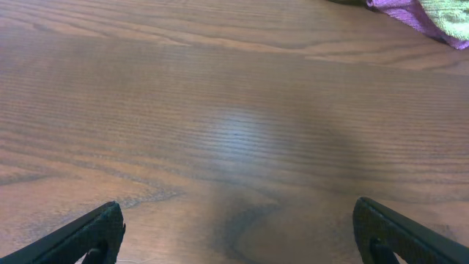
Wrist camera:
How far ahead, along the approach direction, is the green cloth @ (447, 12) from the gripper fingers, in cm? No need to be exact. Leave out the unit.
24
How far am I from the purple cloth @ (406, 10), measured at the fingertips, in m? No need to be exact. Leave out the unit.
0.39
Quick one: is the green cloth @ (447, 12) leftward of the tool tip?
no
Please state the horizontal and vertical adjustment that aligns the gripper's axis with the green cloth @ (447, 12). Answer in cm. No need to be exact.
right: 25, up: 8
